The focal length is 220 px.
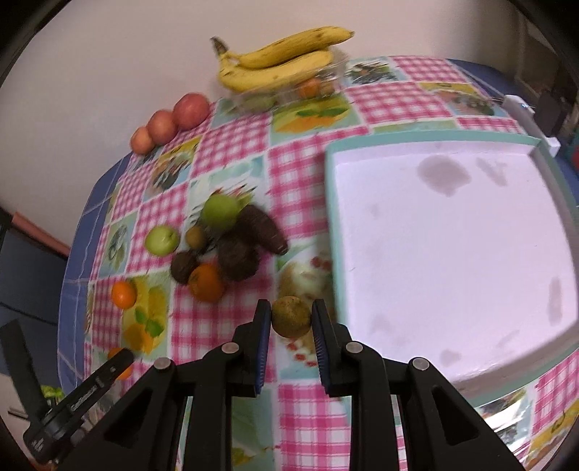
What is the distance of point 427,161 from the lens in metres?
0.179

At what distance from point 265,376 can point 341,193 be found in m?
0.175

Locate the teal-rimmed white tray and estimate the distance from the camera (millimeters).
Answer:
(333, 203), 169 millimeters

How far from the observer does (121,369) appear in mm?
145

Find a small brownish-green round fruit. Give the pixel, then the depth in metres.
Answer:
(291, 316), 0.109 metres

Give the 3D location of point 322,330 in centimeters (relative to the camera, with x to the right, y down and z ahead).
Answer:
(1.4, 3.4, 8.6)

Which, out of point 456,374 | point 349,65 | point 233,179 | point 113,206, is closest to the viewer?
point 456,374

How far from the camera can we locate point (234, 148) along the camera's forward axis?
0.275m

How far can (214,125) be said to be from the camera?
343mm

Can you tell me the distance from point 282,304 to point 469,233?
16.7cm

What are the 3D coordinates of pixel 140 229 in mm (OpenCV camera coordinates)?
(-236, -31, 297)

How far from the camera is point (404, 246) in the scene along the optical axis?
161 millimetres

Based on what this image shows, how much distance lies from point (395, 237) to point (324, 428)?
0.165m

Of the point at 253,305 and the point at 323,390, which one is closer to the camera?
the point at 323,390

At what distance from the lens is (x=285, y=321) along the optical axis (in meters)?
0.109

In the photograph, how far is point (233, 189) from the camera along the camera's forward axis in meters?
0.252

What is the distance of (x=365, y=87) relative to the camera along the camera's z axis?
25.8 centimetres

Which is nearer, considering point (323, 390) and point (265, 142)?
point (323, 390)

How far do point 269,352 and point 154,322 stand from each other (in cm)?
15.4
